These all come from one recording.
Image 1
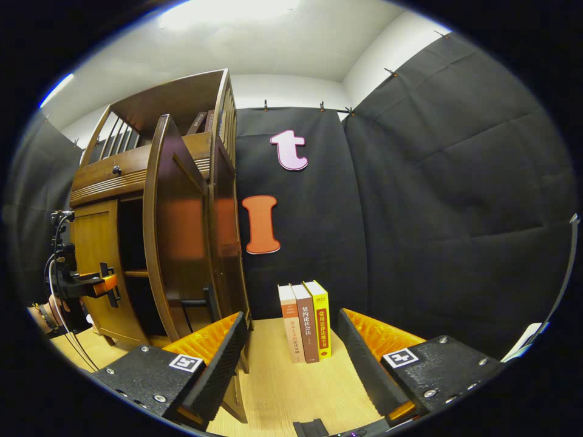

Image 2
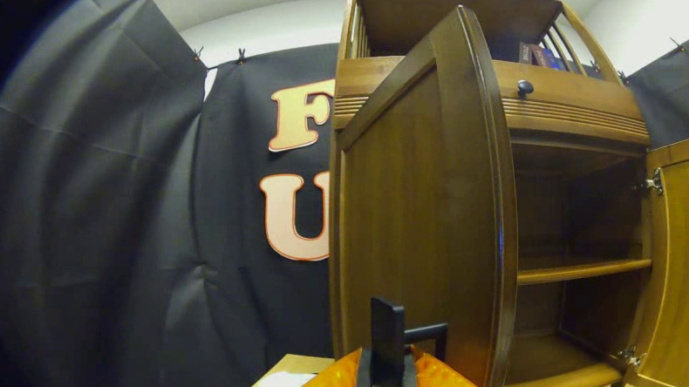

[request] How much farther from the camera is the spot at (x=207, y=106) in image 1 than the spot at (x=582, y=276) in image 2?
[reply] 0.453 m
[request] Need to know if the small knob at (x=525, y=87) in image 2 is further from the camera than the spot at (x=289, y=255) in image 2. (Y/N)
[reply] N
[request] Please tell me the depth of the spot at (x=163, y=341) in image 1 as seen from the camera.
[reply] ~0.433 m
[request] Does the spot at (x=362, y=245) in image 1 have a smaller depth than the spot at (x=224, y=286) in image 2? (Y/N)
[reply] N
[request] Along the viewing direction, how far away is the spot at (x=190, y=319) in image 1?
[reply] ~0.168 m
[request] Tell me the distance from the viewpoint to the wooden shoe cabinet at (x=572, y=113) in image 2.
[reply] ~0.313 m
